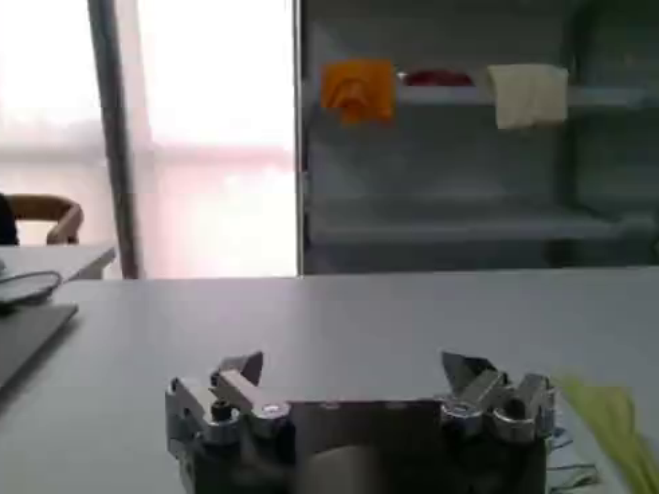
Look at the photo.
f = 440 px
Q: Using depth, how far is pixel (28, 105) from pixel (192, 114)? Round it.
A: Roughly 0.6 metres
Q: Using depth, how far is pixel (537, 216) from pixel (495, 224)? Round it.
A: Roughly 0.2 metres
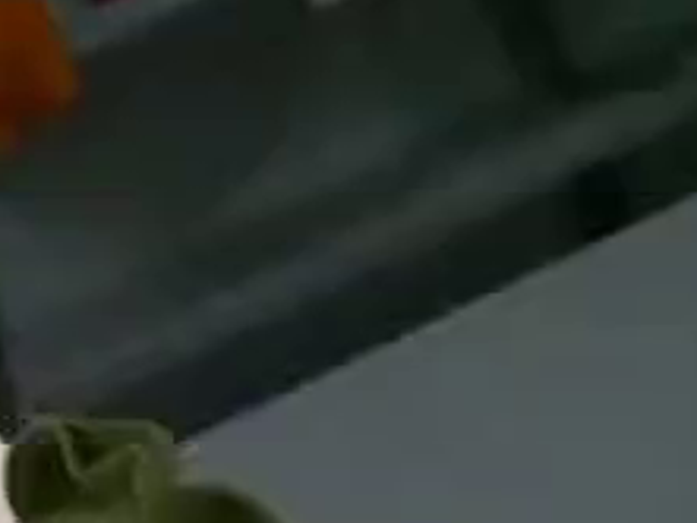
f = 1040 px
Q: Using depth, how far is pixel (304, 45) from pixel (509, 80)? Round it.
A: Roughly 0.3 metres
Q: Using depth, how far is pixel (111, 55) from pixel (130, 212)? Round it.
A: Roughly 0.2 metres
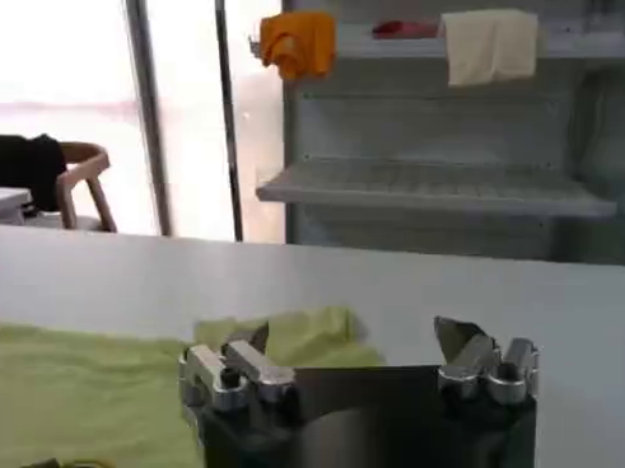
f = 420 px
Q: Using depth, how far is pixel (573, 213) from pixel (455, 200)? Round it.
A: Roughly 0.3 metres
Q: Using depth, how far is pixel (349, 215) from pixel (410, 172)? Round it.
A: Roughly 0.3 metres
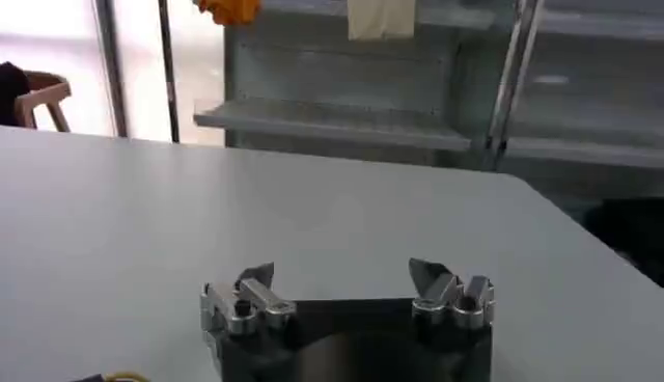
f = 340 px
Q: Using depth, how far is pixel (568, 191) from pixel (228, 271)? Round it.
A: Roughly 1.6 metres
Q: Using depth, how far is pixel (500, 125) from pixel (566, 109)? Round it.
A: Roughly 0.6 metres
